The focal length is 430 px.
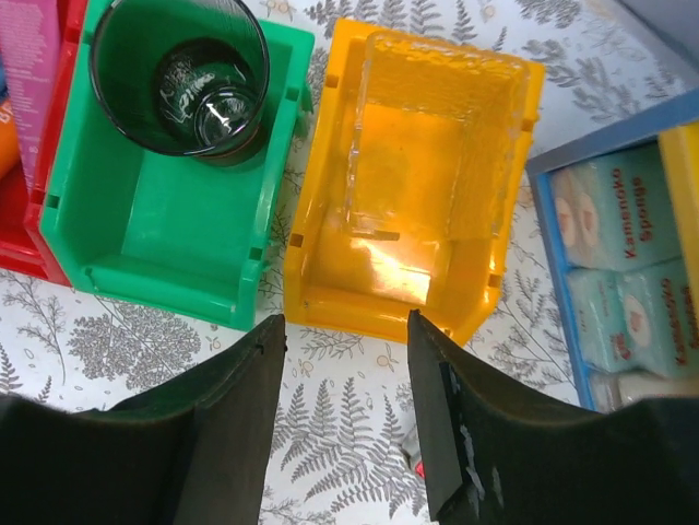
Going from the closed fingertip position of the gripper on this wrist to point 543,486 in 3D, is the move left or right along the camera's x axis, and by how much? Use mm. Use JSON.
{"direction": "right", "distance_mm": 25}

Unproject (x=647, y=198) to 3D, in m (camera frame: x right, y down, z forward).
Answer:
(0.175, -0.040, 0.250)

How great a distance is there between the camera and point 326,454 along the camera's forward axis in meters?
0.324

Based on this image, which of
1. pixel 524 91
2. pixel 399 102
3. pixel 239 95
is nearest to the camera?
pixel 524 91

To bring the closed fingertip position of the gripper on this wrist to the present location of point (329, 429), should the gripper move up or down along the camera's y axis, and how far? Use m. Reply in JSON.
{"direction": "down", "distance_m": 0.103}

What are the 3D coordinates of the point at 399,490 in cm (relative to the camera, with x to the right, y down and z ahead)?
(3.8, 17.1, 32.7)

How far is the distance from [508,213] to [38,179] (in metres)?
0.258

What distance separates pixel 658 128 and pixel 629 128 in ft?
0.056

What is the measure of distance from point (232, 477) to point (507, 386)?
5.7 centimetres

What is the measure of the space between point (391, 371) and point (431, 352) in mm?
223

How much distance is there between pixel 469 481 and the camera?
0.239ft

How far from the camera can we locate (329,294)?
290 mm

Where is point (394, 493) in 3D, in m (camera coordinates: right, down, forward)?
(0.034, 0.174, 0.327)

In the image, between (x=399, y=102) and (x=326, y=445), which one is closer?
(x=399, y=102)

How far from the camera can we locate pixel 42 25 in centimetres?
23.6

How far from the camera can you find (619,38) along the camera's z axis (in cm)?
31.3

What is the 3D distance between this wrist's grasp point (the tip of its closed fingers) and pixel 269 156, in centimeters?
12.2

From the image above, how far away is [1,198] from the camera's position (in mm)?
292

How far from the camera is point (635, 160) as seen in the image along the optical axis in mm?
249

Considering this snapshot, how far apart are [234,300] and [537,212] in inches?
8.88

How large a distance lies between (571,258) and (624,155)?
0.077 metres

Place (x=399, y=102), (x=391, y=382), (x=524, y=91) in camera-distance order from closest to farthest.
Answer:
1. (x=524, y=91)
2. (x=399, y=102)
3. (x=391, y=382)

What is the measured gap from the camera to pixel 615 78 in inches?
12.36

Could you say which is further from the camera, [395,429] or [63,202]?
[395,429]

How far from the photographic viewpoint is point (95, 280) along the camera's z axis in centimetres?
26.8

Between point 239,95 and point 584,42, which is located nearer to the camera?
point 239,95

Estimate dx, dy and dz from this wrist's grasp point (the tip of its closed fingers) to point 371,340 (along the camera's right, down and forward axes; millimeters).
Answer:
(18, 35, 171)
